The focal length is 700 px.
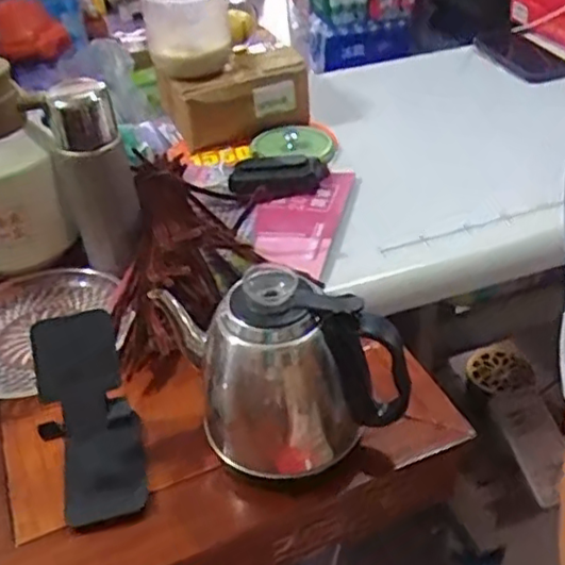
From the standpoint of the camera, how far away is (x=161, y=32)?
83.2 cm

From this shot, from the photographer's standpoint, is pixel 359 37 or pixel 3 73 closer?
pixel 3 73

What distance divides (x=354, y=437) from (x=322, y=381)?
68mm

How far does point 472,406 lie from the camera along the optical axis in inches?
57.04

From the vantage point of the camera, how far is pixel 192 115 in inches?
33.18

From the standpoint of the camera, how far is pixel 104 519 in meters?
0.545

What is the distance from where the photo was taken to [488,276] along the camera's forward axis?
72.2cm

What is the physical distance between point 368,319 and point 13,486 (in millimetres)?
321

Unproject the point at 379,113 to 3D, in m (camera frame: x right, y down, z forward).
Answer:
(0.136, -0.238, 0.975)

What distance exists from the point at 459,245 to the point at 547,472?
0.732m

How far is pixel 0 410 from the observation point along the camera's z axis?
0.639 meters

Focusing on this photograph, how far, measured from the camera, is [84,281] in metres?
0.756

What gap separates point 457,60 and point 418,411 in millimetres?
672

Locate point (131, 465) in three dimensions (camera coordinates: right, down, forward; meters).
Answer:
(-0.124, 0.150, 0.575)

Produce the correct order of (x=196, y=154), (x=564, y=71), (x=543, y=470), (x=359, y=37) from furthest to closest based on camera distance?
1. (x=359, y=37)
2. (x=543, y=470)
3. (x=564, y=71)
4. (x=196, y=154)

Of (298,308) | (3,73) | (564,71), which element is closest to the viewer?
(298,308)

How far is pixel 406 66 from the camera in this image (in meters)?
1.024

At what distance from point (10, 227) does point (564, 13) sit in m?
0.844

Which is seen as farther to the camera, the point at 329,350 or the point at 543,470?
the point at 543,470

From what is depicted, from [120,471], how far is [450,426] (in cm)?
27.4

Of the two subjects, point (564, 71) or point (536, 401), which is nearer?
point (564, 71)

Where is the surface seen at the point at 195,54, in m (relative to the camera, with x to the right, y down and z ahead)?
(-0.104, -0.271, 0.822)

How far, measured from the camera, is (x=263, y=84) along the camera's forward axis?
862 mm
